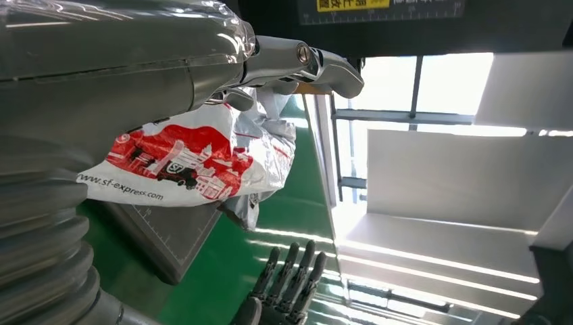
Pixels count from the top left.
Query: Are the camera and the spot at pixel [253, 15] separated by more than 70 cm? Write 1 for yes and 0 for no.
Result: 0
